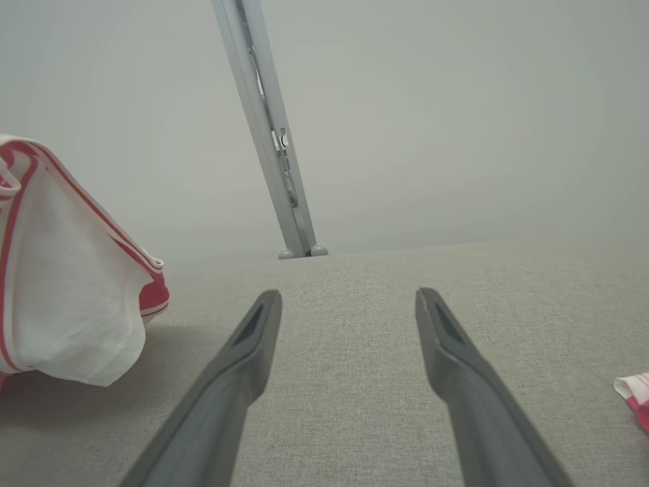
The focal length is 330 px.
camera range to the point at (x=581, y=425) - 189 millimeters
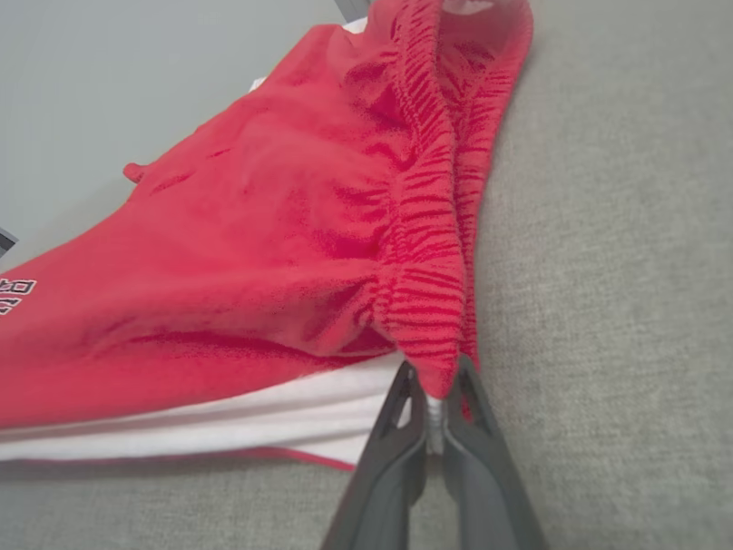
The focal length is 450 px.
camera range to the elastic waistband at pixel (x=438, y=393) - 89 millimeters
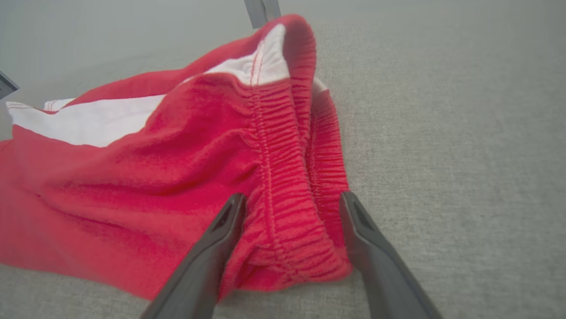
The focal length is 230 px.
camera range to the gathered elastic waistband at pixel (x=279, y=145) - 91 millimeters
